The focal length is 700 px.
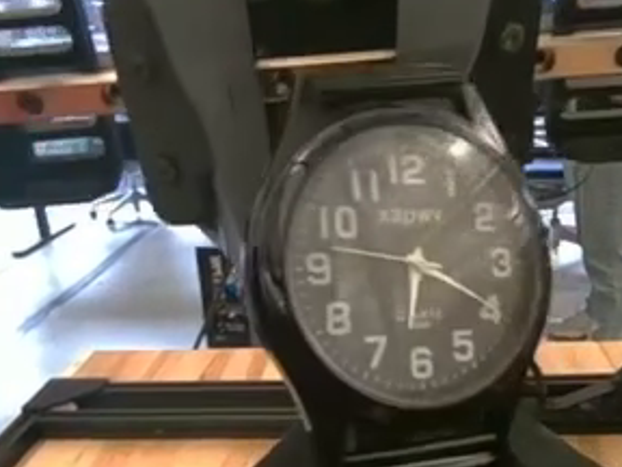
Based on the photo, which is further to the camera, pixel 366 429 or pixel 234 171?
pixel 234 171

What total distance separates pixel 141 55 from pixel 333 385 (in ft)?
0.313

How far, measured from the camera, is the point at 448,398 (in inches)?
2.98

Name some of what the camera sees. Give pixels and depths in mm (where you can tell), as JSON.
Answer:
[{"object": "black wristwatch", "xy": [404, 267], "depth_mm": 79}, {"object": "table", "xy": [620, 357]}]

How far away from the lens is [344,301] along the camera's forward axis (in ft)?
0.255

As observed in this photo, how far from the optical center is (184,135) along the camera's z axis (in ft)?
0.508

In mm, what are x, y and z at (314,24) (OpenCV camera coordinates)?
(1, -48, 166)

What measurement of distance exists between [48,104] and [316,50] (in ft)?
0.209

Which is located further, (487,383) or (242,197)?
(242,197)

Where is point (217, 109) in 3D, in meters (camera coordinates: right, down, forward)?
(-0.017, -0.023, 0.134)

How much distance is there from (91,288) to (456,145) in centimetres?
386.7

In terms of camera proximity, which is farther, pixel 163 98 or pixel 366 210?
pixel 163 98

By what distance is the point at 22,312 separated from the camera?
11.438ft

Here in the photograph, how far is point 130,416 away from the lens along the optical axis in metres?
0.626

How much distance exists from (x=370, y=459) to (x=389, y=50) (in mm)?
113

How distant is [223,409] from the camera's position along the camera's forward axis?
0.625 m

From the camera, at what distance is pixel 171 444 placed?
0.603 meters

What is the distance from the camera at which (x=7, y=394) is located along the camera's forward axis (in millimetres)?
2645
